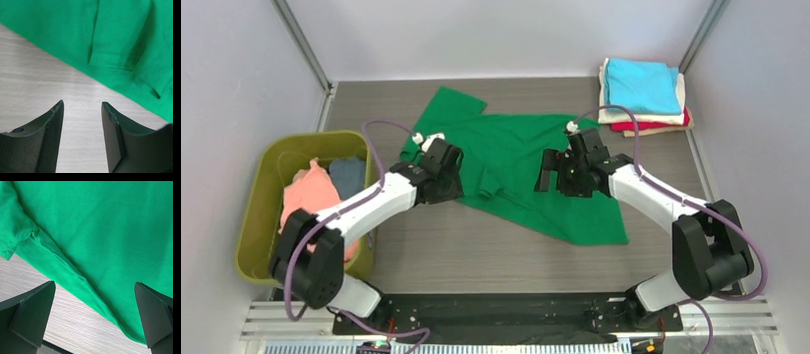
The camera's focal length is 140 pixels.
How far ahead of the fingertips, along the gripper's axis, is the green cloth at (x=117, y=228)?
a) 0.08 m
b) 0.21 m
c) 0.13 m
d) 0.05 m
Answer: a
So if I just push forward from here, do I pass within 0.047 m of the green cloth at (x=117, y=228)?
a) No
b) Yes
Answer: b
